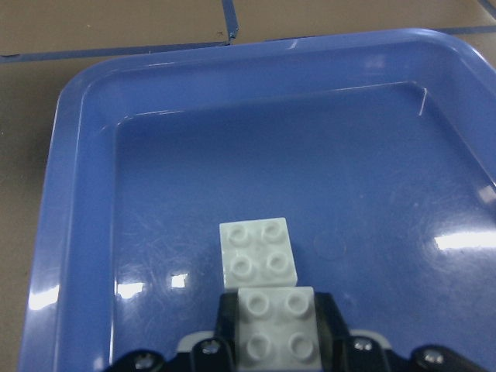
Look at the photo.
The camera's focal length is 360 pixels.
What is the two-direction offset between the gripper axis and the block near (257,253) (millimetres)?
Left: 8 mm / up: 27 mm.
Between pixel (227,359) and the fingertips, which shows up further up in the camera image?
The fingertips.
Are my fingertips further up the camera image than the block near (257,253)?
No.
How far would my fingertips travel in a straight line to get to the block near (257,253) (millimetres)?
About 28 mm.
